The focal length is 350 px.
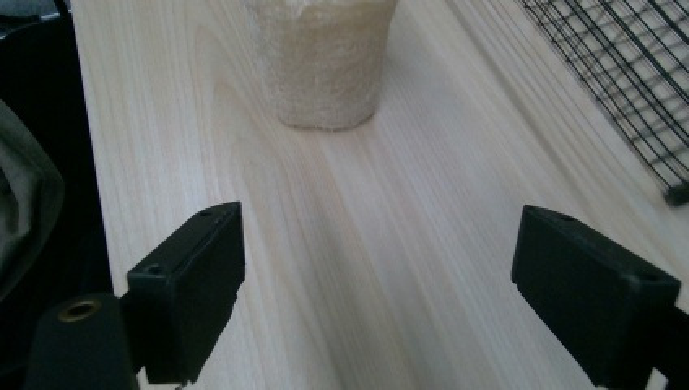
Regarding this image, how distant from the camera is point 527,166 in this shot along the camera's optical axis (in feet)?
0.551

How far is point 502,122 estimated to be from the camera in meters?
0.176

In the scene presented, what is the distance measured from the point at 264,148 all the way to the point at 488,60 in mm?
128

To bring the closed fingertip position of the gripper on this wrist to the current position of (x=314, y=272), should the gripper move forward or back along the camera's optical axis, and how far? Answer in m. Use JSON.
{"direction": "forward", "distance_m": 0.042}

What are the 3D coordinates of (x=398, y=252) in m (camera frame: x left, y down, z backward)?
(-0.024, 0.026, -0.156)

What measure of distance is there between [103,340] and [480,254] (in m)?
0.140

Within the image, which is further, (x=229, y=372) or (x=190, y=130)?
(x=190, y=130)

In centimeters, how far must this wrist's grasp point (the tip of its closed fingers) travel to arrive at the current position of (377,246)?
4.9

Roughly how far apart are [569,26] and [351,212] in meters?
0.161

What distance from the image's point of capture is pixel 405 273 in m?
0.153

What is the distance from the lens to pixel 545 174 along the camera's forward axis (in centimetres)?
16.6

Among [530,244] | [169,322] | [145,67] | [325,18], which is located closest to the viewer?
[169,322]

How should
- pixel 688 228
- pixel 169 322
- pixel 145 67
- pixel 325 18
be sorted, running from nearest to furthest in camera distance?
pixel 169 322 < pixel 325 18 < pixel 688 228 < pixel 145 67

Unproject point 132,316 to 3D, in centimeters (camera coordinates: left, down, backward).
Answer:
(3.8, 2.2, -6.3)

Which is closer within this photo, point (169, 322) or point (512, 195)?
point (169, 322)

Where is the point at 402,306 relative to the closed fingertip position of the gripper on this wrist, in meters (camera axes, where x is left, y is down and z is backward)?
(-0.016, 0.041, -0.036)

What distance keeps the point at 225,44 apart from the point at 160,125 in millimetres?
59

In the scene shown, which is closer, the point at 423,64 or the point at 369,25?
the point at 369,25

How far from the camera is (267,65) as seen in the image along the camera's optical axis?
151mm

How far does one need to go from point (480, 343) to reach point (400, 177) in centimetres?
7.8

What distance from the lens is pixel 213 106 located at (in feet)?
0.606

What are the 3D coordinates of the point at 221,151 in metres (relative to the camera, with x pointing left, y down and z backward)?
(0.061, -0.021, -0.176)

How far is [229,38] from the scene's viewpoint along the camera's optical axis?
20.0 centimetres

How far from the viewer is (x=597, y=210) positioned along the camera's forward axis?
0.160 meters

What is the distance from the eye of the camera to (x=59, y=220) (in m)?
0.274

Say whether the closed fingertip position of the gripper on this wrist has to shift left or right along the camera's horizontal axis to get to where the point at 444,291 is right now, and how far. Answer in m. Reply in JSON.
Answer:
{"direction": "right", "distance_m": 0.034}

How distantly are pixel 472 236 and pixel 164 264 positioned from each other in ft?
0.425
